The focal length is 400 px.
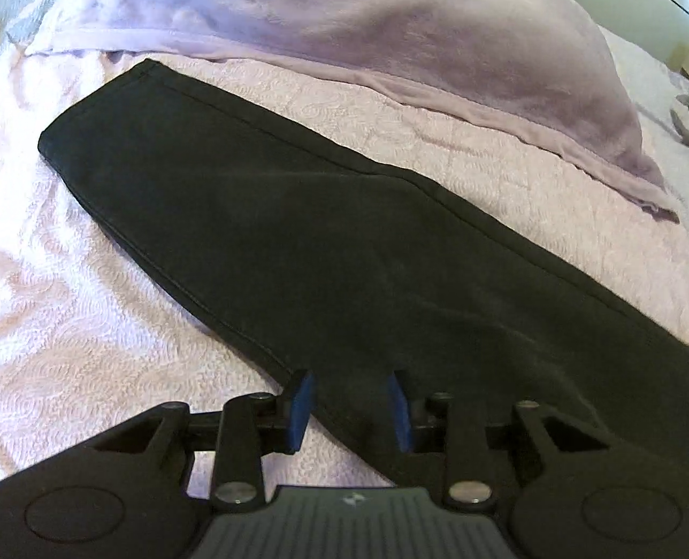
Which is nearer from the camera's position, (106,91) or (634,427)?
(634,427)

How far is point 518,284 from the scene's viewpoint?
216 millimetres

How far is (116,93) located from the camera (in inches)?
9.60

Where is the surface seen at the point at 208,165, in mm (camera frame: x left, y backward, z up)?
(80, -222, 67)

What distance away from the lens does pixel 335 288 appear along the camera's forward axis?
7.79 inches

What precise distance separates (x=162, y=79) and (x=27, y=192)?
12.8 cm

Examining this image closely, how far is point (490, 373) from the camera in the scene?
0.186m

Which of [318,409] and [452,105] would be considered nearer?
[318,409]

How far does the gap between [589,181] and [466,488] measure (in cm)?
31.5

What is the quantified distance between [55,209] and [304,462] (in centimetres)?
20.6

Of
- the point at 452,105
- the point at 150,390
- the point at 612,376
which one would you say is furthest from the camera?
the point at 452,105

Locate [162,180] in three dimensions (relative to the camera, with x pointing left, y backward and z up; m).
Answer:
(0.105, -0.212, 0.057)

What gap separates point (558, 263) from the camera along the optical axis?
0.751 feet

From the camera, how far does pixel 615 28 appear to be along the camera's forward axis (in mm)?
1115

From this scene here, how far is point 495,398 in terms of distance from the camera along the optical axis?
0.579ft

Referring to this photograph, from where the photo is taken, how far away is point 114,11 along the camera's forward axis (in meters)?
0.271

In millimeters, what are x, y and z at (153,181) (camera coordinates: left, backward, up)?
(110, -211, 57)

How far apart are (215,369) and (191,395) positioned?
0.055 feet

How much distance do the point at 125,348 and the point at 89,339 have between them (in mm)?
22

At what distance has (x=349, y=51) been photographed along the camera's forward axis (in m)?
0.293

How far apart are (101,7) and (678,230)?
1.949ft

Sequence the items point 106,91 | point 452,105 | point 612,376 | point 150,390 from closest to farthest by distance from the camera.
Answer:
1. point 150,390
2. point 612,376
3. point 106,91
4. point 452,105
